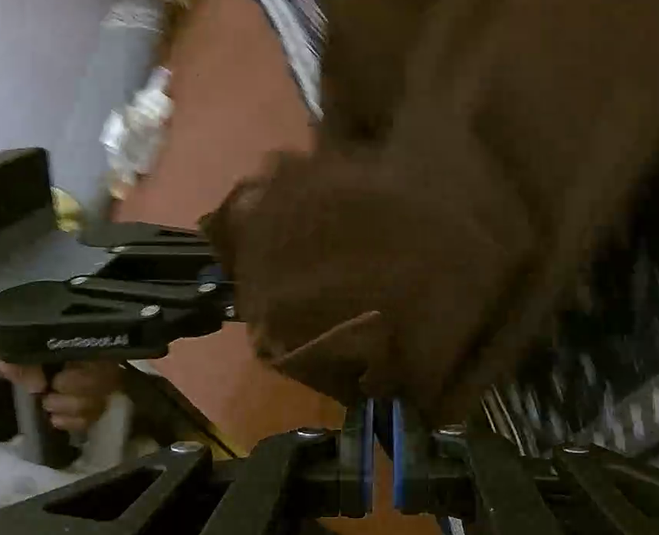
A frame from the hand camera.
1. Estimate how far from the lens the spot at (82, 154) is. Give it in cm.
105
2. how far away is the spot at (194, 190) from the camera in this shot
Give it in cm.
57
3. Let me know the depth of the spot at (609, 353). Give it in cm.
18
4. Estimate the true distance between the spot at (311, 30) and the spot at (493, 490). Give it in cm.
45
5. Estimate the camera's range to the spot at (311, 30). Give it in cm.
46
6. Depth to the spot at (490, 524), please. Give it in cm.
6
